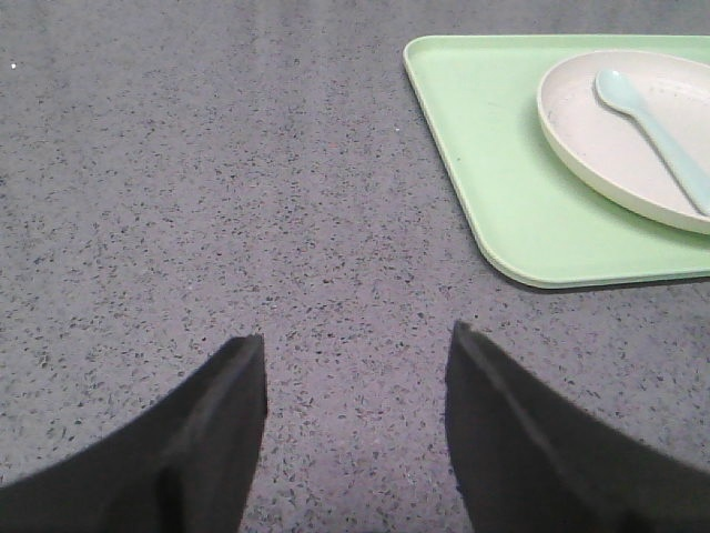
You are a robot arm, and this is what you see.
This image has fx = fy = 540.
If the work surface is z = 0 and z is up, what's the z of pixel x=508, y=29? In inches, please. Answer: It's 0.0 inches up.
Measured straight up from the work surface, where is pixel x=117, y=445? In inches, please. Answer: Its height is 6.0 inches.
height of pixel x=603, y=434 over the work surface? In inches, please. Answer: Its height is 6.2 inches.
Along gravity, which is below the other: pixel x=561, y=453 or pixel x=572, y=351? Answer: It's pixel x=572, y=351.
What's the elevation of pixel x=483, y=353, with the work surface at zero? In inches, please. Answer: Its height is 5.5 inches.
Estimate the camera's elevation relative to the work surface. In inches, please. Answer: The camera is at 9.0 inches.
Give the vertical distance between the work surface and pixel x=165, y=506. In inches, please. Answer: Its height is 6.0 inches.
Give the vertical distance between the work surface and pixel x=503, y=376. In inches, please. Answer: Its height is 5.7 inches.
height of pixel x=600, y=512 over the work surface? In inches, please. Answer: It's 6.5 inches up.
